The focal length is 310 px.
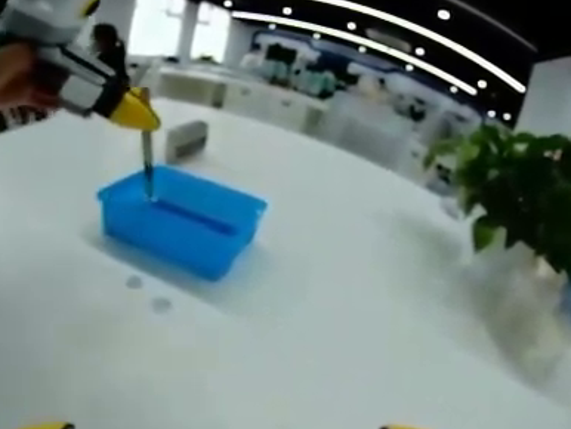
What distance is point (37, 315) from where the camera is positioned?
195 mm

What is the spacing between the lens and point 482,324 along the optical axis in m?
0.412

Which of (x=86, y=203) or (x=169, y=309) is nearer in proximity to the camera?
(x=169, y=309)

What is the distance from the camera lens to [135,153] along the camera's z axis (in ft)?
1.856

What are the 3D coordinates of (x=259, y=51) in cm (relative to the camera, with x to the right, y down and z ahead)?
(-30.2, -283.7, 486.9)

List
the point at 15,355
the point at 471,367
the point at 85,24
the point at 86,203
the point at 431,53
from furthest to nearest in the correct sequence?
1. the point at 431,53
2. the point at 86,203
3. the point at 471,367
4. the point at 85,24
5. the point at 15,355

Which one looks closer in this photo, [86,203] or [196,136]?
[86,203]

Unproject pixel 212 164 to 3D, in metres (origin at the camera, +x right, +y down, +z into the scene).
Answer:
(-0.140, -0.100, 0.602)

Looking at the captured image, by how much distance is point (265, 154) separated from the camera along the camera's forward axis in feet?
2.503

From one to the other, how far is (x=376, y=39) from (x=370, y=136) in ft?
13.406

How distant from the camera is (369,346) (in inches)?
11.61

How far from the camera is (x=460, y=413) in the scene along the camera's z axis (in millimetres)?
246

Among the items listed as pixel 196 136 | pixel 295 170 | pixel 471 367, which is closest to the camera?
pixel 471 367

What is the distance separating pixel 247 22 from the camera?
4763 millimetres

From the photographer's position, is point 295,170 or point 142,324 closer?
point 142,324

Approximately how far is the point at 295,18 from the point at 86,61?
5.541 metres

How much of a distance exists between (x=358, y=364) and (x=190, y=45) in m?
5.424

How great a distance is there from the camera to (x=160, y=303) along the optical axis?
0.260m

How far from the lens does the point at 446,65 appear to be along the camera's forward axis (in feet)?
14.245

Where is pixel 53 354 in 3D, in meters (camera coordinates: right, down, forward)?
(-0.175, 0.102, 0.173)

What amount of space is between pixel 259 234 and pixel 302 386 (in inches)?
8.90

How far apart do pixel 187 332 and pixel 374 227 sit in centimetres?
42.2

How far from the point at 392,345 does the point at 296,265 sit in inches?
5.92
